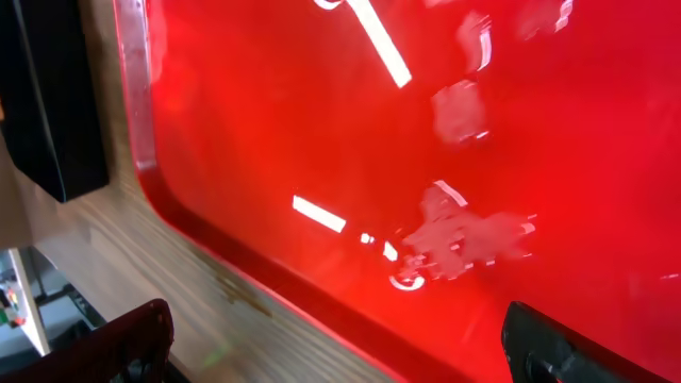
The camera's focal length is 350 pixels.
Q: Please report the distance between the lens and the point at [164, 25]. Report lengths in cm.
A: Looks like 23.3 cm.
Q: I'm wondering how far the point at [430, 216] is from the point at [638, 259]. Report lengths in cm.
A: It comes to 7.2 cm.
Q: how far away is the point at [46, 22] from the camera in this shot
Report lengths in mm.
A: I'd estimate 286 mm.
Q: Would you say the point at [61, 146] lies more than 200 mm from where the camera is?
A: yes
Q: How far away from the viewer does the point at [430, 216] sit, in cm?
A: The point at [430, 216] sits about 15.4 cm away.
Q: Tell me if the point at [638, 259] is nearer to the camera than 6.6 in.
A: yes
